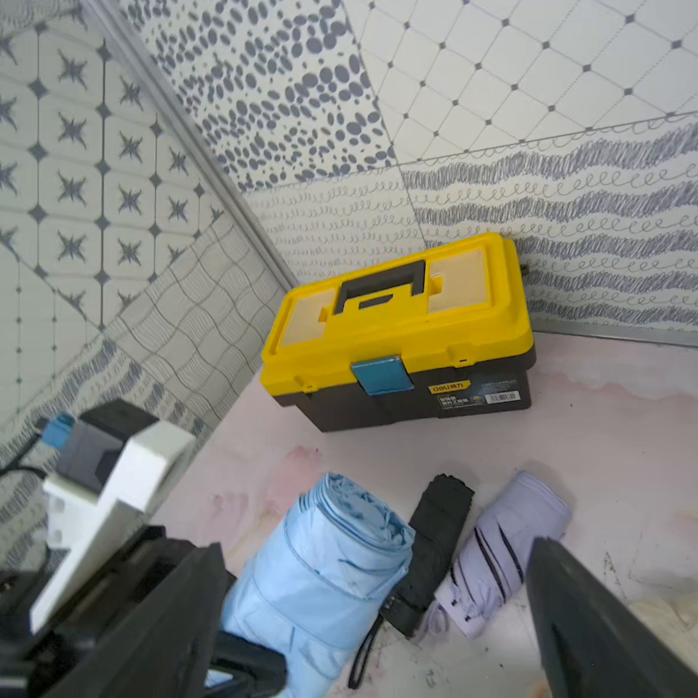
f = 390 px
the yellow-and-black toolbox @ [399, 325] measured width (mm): 214
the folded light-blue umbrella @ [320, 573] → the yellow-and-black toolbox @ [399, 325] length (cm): 32
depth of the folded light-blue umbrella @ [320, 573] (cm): 17
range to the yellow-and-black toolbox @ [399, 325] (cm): 46
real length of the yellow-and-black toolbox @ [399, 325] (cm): 34
